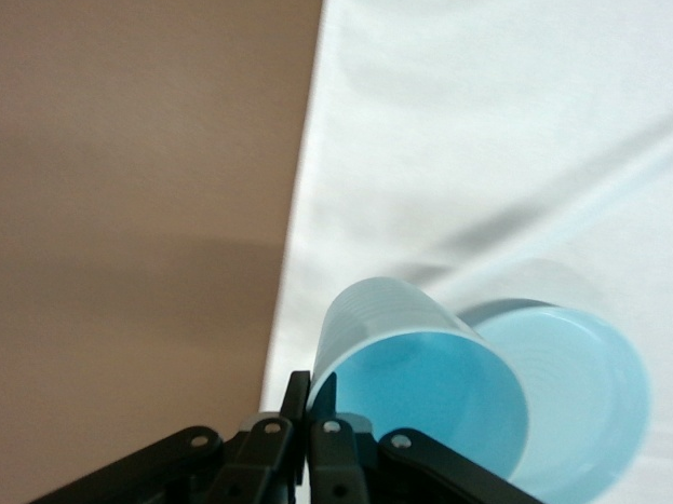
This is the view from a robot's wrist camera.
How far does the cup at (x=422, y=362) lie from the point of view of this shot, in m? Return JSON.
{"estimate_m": 0.203}
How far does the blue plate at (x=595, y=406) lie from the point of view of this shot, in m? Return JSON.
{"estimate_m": 0.326}
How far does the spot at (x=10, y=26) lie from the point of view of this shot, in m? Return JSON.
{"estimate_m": 0.255}
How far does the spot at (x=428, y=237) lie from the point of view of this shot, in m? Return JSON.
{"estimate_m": 0.296}
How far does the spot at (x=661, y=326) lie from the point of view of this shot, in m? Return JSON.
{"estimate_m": 0.321}
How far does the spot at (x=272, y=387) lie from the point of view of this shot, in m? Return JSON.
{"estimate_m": 0.311}
